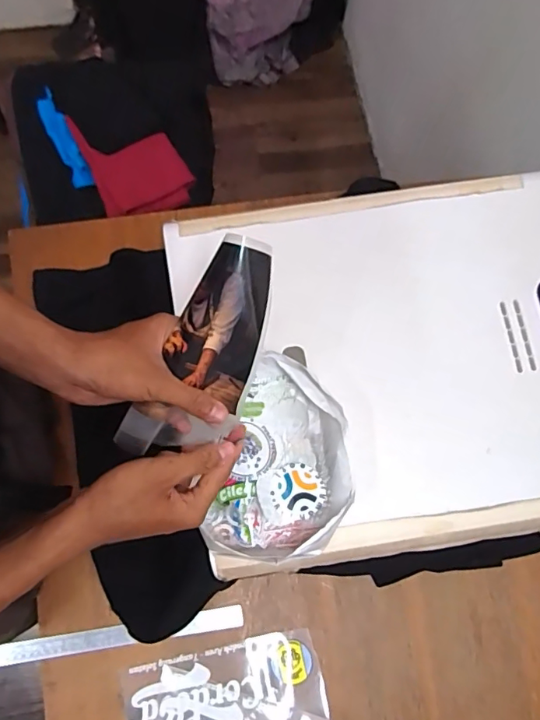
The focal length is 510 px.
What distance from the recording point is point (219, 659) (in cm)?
59.5

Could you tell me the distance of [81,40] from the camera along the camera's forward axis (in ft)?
6.154

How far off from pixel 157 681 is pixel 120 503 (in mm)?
374

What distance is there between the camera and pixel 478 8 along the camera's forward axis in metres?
1.626

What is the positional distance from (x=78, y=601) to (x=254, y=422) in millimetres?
348

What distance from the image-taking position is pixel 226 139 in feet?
5.906

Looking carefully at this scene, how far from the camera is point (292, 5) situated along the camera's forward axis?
75.15 inches

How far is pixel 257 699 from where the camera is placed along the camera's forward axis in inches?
23.00

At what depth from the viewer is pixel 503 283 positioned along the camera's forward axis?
0.610m

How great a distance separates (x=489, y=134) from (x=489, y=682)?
1.636 meters

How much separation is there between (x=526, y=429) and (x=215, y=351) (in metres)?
0.357

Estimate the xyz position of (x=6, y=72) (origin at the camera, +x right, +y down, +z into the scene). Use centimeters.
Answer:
(-88.1, -93.1, 180.4)

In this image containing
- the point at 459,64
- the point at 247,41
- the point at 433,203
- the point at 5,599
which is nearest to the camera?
the point at 5,599

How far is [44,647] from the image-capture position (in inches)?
22.79

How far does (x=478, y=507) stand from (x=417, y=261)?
0.918 feet

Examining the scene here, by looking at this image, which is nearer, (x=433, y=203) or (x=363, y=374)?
(x=363, y=374)

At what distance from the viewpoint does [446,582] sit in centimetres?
64.8

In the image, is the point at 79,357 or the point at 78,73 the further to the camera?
the point at 78,73

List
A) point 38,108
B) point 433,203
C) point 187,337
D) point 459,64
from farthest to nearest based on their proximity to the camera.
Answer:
point 459,64
point 38,108
point 433,203
point 187,337

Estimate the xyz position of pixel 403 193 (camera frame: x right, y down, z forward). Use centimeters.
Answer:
(15.3, -18.7, 64.3)

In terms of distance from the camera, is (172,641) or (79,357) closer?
(79,357)

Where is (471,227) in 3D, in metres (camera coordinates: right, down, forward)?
(0.230, -0.144, 0.632)

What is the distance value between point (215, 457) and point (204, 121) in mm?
925
